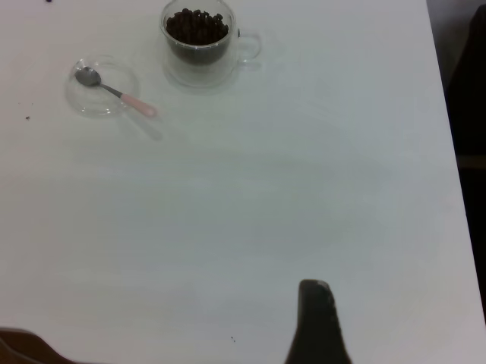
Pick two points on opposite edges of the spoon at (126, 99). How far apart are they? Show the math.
True size ≈ 11.1 cm
Edge pixels: (77, 70), (154, 116)
Apparent size = sqrt((154 - 77)^2 + (116 - 70)^2) = 90 px
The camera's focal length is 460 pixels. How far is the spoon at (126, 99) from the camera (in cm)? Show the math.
Distance from the camera = focal length * true size / apparent size = 460 * 11.1 / 90 = 56.7 cm
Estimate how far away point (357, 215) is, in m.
0.51
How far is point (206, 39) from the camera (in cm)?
54.5
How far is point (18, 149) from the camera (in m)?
0.52
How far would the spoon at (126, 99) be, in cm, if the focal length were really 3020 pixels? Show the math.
Distance from the camera = focal length * true size / apparent size = 3020 * 11.1 / 90 = 372.5 cm
